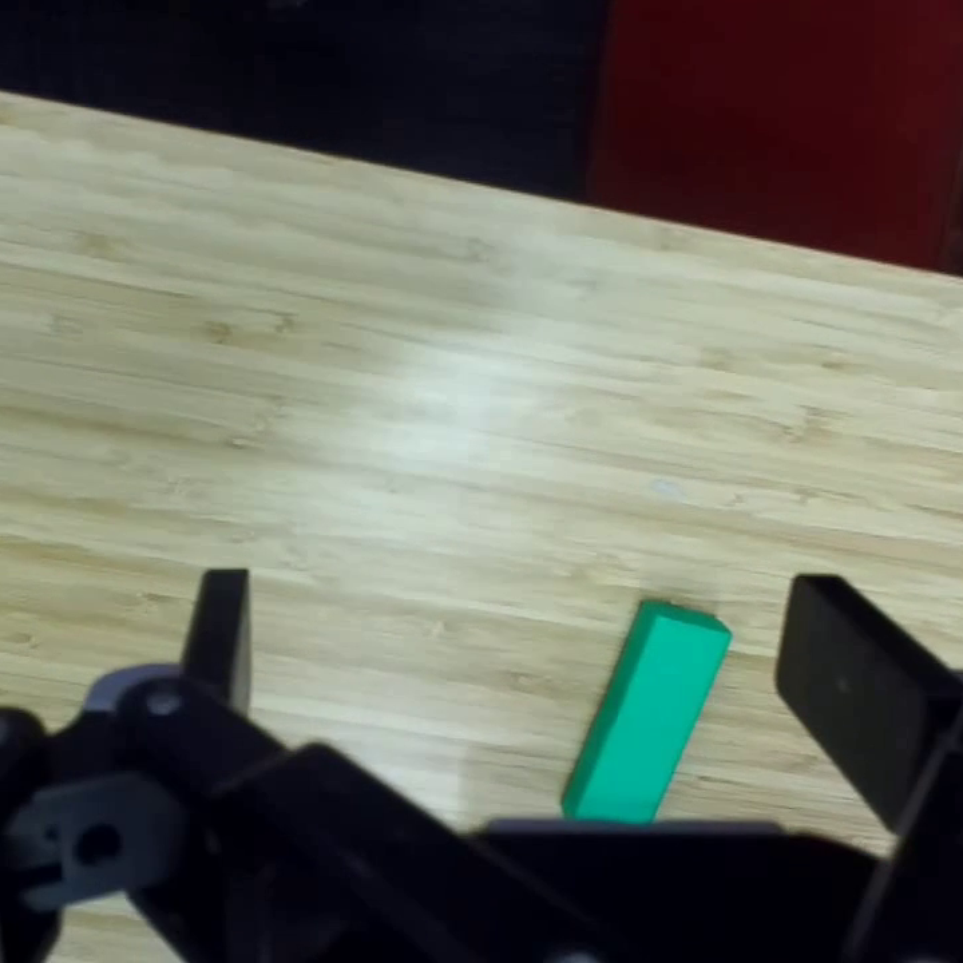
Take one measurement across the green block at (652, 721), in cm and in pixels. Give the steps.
Actual span ≈ 3.2 cm
Opposite edges: (602, 701), (689, 736)
Span in pixels = √((689 − 602)² + (736 − 701)²) = 94 px
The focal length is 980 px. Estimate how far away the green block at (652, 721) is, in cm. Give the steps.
Distance from the camera = focal length × actual span / span in pixels = 980 × 3.2 / 94 = 33.4 cm
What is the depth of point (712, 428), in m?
0.34
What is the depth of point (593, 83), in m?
1.20
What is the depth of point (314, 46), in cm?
118.0
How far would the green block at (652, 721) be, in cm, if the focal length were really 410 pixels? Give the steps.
Distance from the camera = focal length × actual span / span in pixels = 410 × 3.2 / 94 = 14.0 cm
